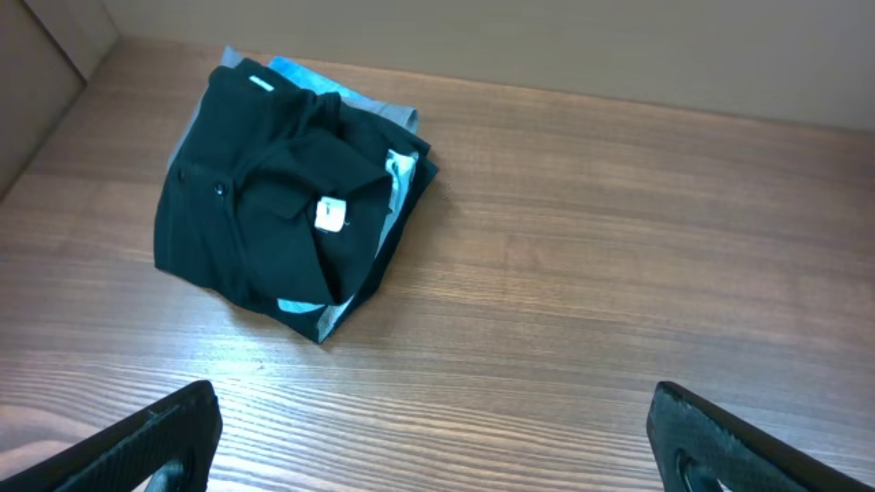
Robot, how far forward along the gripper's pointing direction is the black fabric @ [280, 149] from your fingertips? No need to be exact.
About 0.32 m along the axis.
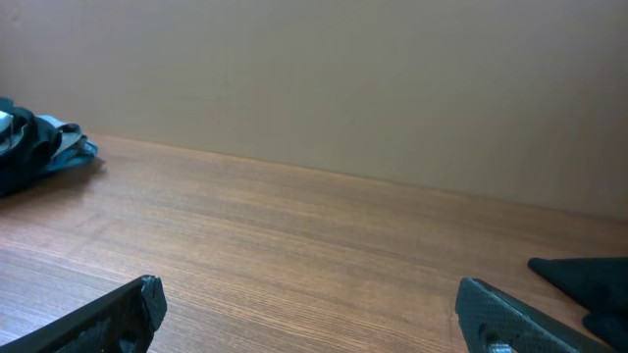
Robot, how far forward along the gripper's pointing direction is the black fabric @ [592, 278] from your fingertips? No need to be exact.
About 0.21 m along the axis.
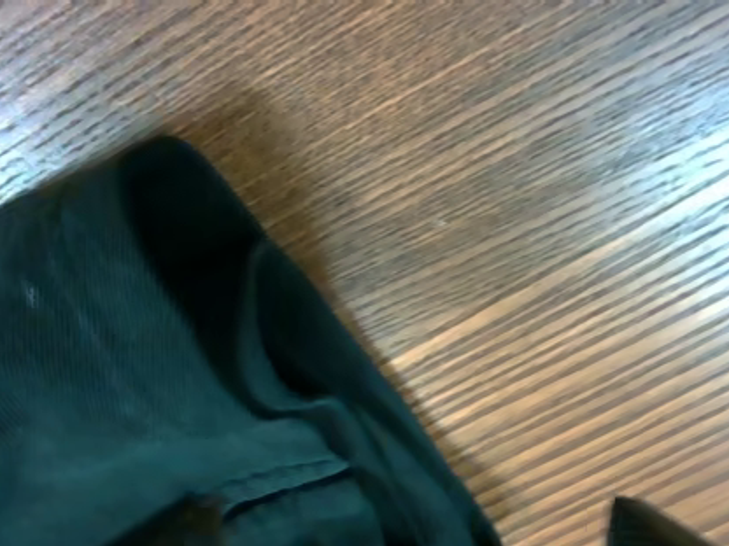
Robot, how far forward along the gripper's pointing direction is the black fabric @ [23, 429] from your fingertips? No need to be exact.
About 0.05 m along the axis.
